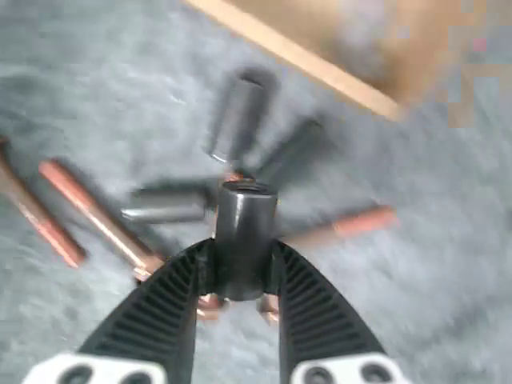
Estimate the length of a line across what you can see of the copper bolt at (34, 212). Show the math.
Physical span ≈ 1.0 cm
Edges: (27, 219), (42, 206)
Span in the image = √((42 - 27)² + (219 - 206)²) = 20 px
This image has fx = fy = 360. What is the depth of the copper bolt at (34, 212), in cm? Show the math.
Depth = focal length × physical span / span in the image = 360 × 1.0 / 20 = 18.0 cm
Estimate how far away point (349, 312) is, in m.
0.094
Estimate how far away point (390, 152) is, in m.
0.168
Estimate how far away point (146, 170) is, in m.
0.171
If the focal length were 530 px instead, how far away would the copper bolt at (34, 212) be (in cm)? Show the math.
Depth = focal length × physical span / span in the image = 530 × 1.0 / 20 = 26.5 cm
